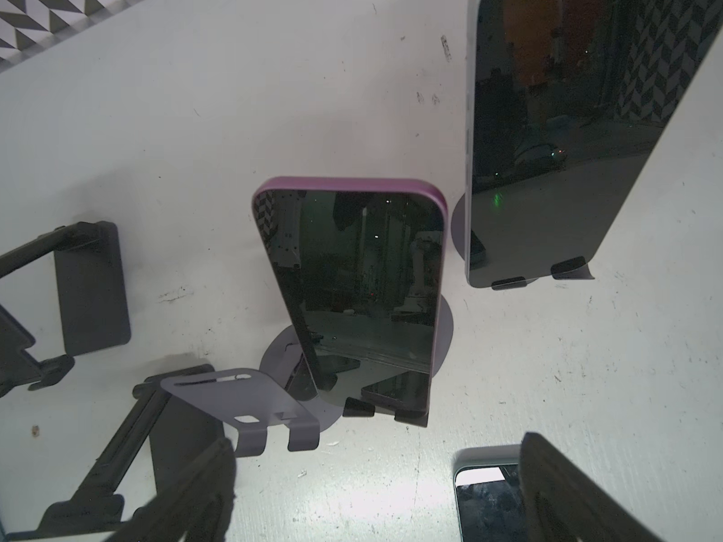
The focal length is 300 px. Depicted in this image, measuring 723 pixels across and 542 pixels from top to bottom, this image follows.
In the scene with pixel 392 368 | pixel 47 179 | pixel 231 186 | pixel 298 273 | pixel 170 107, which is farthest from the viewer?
pixel 47 179

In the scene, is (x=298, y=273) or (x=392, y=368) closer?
(x=298, y=273)

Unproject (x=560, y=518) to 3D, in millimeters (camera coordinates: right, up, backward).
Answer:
(48, -56, -69)

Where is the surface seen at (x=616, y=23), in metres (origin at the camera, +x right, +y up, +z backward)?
(0.065, 0.060, -0.079)

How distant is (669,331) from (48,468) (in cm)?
55.3

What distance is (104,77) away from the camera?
1.094 ft

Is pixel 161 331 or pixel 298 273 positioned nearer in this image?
pixel 298 273

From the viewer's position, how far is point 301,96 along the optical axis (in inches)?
11.03

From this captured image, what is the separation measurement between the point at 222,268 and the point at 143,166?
13.5cm

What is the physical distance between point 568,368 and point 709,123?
0.188 meters

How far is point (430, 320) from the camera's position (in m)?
0.129

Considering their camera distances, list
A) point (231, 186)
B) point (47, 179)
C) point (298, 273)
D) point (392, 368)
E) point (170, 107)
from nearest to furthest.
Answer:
point (298, 273), point (392, 368), point (231, 186), point (170, 107), point (47, 179)

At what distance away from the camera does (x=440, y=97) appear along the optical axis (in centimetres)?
25.2

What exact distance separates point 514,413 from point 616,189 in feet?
0.524

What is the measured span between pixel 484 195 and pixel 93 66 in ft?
1.420

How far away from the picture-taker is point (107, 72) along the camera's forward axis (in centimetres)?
33.3

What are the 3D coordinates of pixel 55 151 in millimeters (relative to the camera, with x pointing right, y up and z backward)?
(-327, 119, -338)

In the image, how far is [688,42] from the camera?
8.2 centimetres

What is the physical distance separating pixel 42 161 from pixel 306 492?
0.422 metres

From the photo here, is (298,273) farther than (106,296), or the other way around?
(106,296)

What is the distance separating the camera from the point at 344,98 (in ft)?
0.888

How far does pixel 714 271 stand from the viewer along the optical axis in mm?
200

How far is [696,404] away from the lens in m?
0.194
